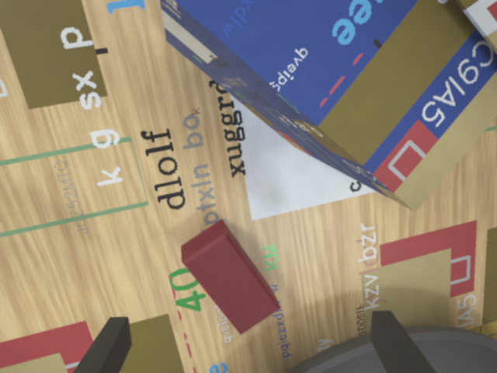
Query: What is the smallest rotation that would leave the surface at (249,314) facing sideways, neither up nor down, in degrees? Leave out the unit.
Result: 90
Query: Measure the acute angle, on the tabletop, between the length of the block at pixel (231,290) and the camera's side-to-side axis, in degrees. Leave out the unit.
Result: 58
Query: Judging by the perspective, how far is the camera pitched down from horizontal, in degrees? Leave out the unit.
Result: 70
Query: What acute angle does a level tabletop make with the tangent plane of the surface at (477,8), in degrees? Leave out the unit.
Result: 44
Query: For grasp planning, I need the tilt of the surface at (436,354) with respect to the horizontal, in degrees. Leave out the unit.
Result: 0
